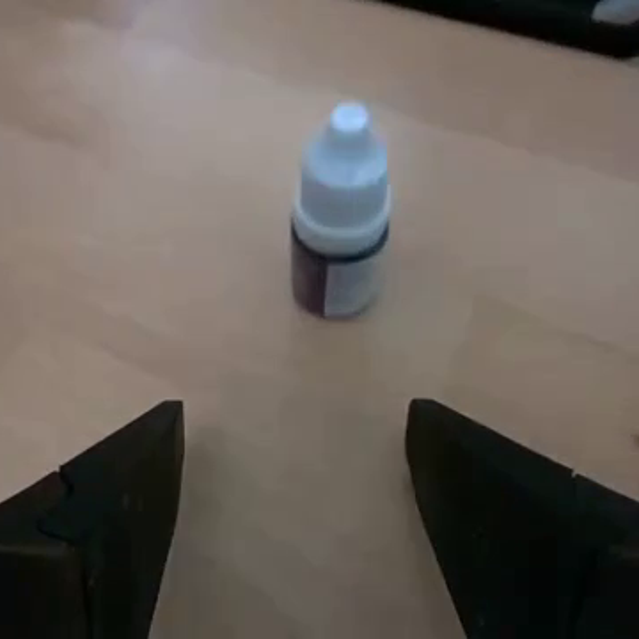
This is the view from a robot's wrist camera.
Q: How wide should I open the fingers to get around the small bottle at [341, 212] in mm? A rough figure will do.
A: 17
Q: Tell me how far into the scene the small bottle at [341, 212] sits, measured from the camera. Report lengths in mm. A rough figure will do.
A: 100
